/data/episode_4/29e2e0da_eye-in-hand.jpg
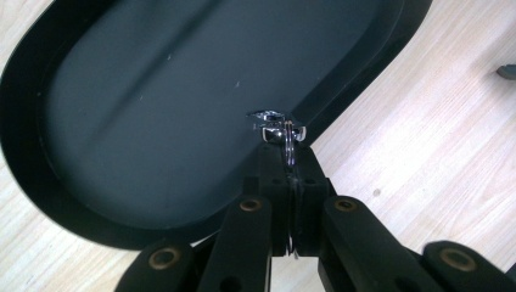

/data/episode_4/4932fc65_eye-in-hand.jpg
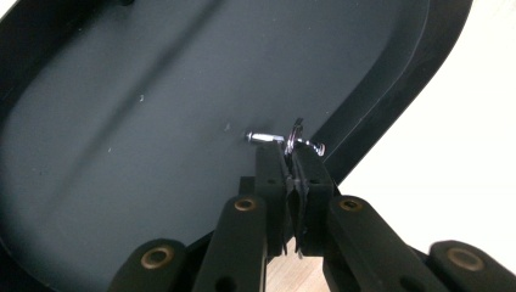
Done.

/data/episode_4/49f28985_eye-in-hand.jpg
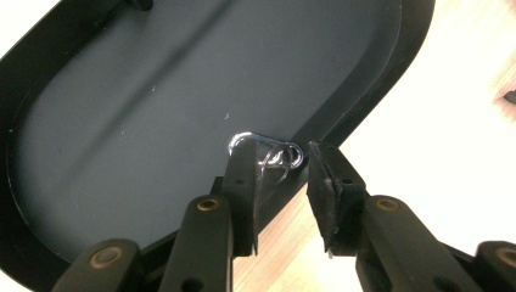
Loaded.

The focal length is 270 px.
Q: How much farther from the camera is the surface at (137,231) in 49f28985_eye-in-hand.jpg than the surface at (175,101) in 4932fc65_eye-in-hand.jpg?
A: 22 millimeters
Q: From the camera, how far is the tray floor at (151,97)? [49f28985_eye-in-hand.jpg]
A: 163 millimeters
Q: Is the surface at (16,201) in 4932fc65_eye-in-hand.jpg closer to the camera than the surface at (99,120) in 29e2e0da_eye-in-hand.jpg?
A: Yep
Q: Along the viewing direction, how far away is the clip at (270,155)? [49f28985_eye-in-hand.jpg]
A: 171 millimeters
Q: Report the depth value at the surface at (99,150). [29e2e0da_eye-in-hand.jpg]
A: 177 millimeters
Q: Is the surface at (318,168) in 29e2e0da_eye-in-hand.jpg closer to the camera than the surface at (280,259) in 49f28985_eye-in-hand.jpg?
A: Yep
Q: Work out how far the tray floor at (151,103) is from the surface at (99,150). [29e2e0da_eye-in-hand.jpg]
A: 46 millimeters
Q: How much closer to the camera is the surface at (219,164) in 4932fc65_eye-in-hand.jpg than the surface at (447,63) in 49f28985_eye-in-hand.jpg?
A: 40 millimeters
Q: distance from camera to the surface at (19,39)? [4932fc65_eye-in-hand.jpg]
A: 121 millimeters
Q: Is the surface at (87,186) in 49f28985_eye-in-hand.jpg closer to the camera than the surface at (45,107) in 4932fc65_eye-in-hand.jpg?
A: Nope
